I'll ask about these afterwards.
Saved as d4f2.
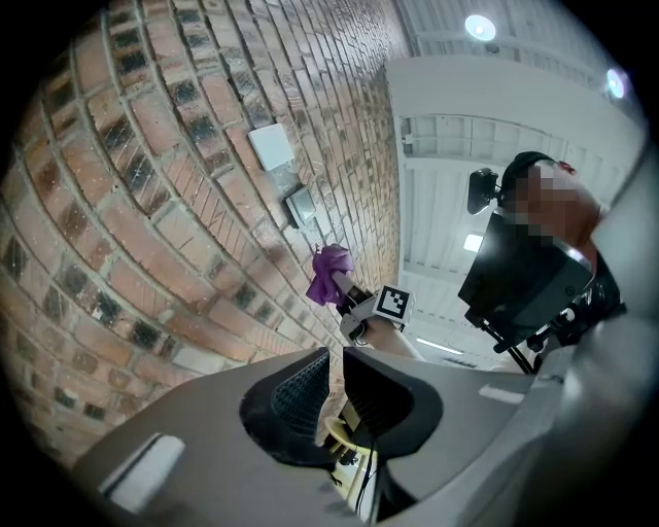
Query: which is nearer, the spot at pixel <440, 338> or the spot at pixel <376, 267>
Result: spot at pixel <376, 267>
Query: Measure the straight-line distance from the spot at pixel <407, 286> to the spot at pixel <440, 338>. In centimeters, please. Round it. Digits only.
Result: 194
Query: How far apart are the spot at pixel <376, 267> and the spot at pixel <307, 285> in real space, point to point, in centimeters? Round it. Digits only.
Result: 68
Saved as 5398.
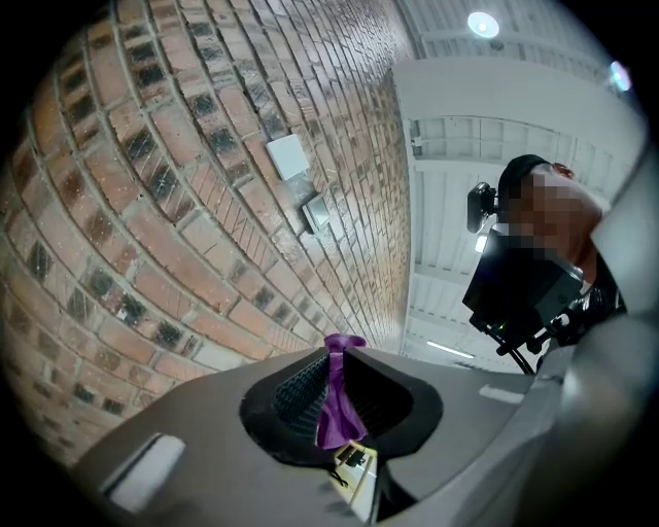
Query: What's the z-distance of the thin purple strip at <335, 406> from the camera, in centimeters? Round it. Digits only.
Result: 15
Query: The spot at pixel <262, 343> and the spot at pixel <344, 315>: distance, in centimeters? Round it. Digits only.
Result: 40
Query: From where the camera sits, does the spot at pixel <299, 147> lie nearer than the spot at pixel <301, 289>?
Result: yes
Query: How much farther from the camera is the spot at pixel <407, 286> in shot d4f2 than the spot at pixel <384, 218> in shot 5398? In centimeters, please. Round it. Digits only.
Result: 168
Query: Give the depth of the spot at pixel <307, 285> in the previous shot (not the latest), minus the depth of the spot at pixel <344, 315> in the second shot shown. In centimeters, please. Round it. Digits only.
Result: -19
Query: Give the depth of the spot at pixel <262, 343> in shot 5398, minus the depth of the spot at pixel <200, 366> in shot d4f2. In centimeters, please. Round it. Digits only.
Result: 12
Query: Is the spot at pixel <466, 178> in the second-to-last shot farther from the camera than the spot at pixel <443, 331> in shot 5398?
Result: no
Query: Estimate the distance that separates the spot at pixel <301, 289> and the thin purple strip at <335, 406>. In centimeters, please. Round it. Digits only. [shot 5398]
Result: 32
